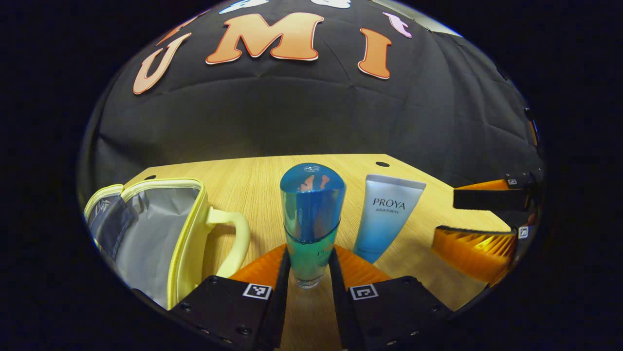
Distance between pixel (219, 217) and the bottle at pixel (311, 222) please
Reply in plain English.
The real-world distance between pixel (219, 217) and the bottle at pixel (311, 222) is approximately 6.4 inches.
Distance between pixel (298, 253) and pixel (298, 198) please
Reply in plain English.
The real-world distance between pixel (298, 253) and pixel (298, 198) is approximately 2.2 inches.
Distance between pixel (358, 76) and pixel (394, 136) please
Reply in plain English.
The real-world distance between pixel (358, 76) and pixel (394, 136) is approximately 13.5 inches.
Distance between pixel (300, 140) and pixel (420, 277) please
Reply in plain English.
The real-world distance between pixel (300, 140) and pixel (420, 277) is approximately 22.9 inches.
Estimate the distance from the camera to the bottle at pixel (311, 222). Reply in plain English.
The camera sees the bottle at pixel (311, 222) at a depth of 3.2 inches.
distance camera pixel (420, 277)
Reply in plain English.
From the viewpoint of this photo, pixel (420, 277) is 5.5 inches away.
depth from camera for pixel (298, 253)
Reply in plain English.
Pixel (298, 253) is at a depth of 3.9 inches.
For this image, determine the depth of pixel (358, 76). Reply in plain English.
The distance from the camera to pixel (358, 76) is 17.8 inches.
